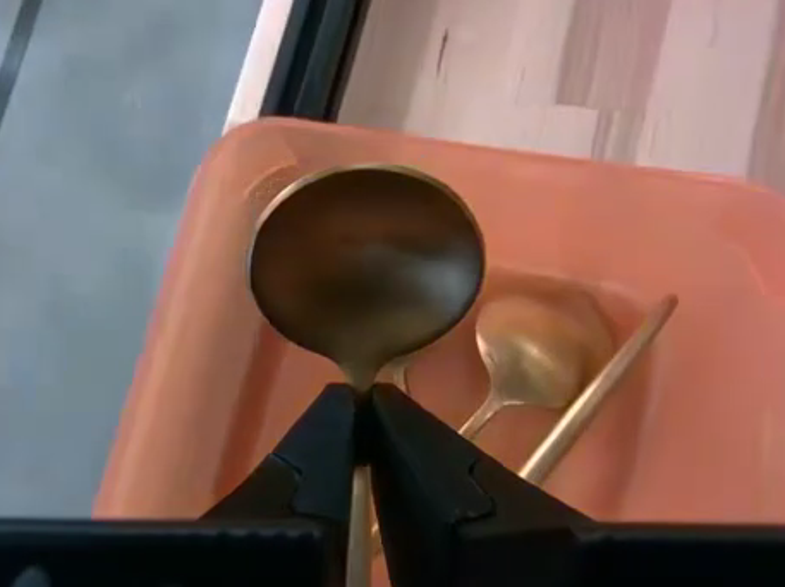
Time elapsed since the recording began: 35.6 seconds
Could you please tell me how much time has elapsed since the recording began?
35.6 seconds
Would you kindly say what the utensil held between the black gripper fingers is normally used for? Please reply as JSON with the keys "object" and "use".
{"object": "ladle", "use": "scooping and serving liquids such as soup or sauce"}
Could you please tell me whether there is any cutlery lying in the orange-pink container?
Yes, there is cutlery lying in the container.
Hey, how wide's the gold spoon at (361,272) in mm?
39
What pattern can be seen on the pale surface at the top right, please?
Wood grain in plank-like strips
